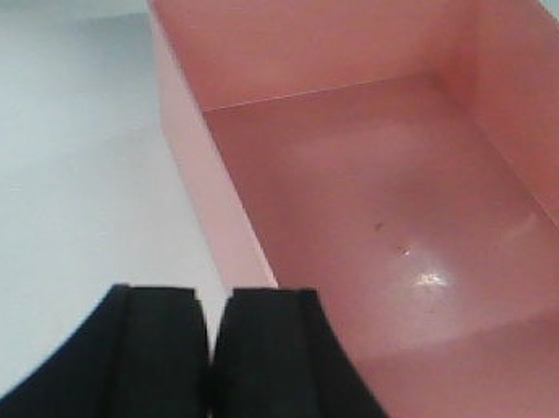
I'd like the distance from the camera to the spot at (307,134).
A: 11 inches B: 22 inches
B
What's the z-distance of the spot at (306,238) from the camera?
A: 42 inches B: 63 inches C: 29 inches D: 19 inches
D
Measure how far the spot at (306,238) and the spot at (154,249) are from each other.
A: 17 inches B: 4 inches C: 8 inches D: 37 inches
B
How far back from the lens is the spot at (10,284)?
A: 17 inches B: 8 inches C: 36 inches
A
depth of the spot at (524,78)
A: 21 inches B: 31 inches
A
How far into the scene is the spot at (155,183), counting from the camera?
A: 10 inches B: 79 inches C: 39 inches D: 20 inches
D
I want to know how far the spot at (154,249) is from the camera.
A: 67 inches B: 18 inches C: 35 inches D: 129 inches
B
